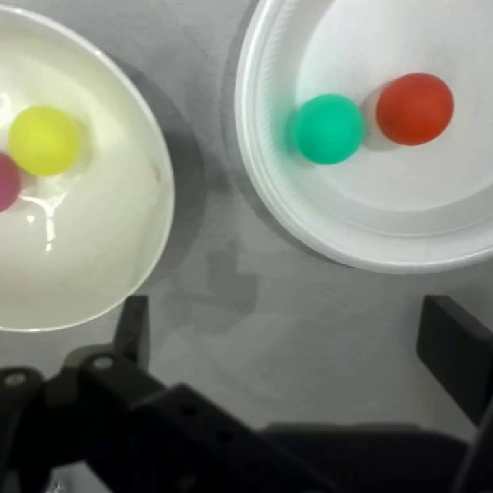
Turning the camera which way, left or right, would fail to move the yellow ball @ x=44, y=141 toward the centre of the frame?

right

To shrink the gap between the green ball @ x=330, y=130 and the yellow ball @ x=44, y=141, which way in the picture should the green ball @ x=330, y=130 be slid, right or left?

left

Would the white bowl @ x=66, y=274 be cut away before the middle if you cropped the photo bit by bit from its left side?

yes

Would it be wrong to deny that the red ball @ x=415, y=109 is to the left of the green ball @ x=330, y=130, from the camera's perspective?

no

